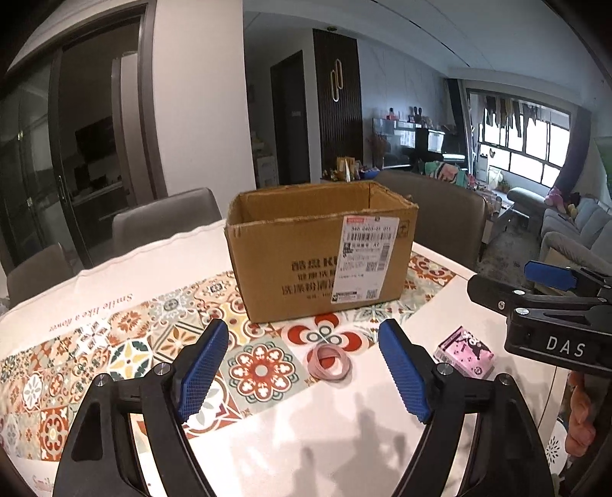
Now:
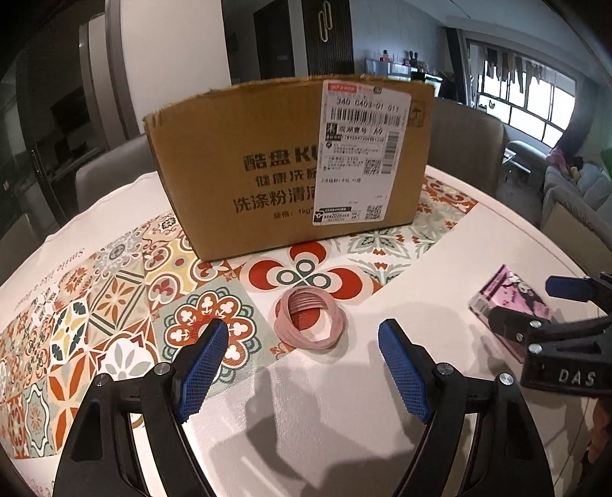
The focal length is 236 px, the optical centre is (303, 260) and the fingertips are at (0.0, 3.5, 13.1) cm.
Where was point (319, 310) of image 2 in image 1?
[334, 358]
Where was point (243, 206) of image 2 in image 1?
[288, 291]
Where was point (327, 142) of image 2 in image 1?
[343, 254]
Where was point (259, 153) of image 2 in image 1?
[301, 260]
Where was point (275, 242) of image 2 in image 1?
[304, 313]
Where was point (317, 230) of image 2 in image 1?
[333, 305]
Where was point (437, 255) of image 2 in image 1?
[415, 321]
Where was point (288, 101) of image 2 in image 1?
[322, 230]
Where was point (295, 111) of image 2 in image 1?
[325, 236]
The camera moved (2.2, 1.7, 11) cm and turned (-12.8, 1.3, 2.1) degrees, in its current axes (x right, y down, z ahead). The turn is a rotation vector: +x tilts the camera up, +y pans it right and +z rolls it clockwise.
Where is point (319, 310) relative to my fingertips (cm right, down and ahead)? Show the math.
In image 1: (334, 358)
Lens distortion: too large to triangulate
Depth by eye ≈ 17.1 cm
Right of the camera = (x − centre x) × depth ÷ focal length = (319 − 303) × 17.1 ÷ 236 = 1.2 cm
Down from the camera = (y − centre y) × depth ÷ focal length = (310 − 260) × 17.1 ÷ 236 = 3.6 cm
From the fingertips = (right, down, depth) − fingertips = (1.2, 3.6, 17.1) − (0.0, 3.5, 13.1) = (1.2, 0.1, 4.0) cm
Is that point where the fingertips would close? no
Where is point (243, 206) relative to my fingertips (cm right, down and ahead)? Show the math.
In image 1: (288, 291)
Lens distortion: small
Without the rotation = (288, 291) rotated by (12.8, -1.3, -2.1) degrees = (283, 239)
Disparity in x = 283 − 243 = 40 px
Pixels from centre = 283 − 303 = -20 px
Depth = (focal length × move right − pixels from centre × move ahead) ÷ disparity = (236 × 2.2 − (-20) × 11) ÷ 40 = (519.2 − (-220)) ÷ 40 = 739.2 ÷ 40 = 18.5 cm
Right of the camera ≈ -4.9 cm
Down from the camera ≈ -4.4 cm
From the fingertips = (right, down, depth) − fingertips = (-4.9, -4.4, 18.5) − (0.0, 3.5, 13.1) = (-4.9, -7.9, 5.4) cm
Is that point where the fingertips would close? no
